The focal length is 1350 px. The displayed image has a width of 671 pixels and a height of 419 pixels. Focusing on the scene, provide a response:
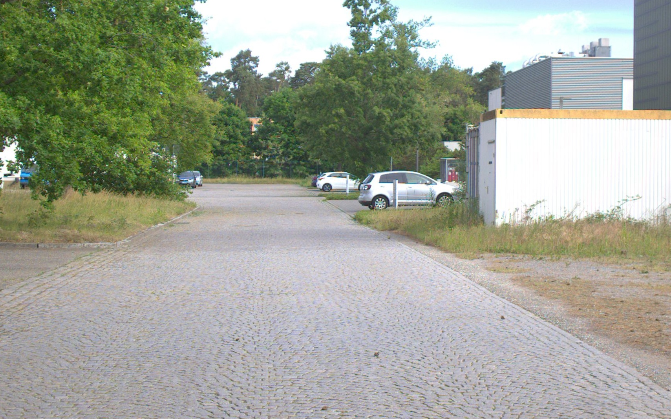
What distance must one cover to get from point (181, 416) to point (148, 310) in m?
6.41

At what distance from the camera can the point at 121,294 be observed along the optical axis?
16664mm

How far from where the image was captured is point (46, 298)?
16387 millimetres

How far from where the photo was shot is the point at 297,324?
13318 millimetres

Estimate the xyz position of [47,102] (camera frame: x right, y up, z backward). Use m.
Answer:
(-5.79, 2.13, -26.99)

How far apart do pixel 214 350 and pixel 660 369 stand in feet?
12.2

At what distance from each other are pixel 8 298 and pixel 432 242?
14.0 m

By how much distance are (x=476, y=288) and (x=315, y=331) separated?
17.3 feet

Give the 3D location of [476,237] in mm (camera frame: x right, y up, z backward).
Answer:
(2757, -546, -26307)

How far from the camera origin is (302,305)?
49.9ft

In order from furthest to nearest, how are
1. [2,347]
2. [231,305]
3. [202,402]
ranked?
1. [231,305]
2. [2,347]
3. [202,402]

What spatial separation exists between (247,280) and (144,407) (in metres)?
10.1

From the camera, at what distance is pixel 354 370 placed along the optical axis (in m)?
10.3

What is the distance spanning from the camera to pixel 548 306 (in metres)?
15.3

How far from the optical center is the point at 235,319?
1382 centimetres

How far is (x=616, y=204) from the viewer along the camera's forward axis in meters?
28.4

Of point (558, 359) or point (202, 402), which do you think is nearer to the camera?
point (202, 402)

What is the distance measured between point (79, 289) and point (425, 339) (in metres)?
6.83

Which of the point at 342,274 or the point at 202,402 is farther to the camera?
the point at 342,274

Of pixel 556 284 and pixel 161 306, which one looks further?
pixel 556 284

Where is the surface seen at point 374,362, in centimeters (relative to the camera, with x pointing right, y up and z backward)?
(32, -122, -1077)

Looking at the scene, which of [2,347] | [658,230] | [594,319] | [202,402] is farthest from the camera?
[658,230]

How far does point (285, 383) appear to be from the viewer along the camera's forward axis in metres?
9.75
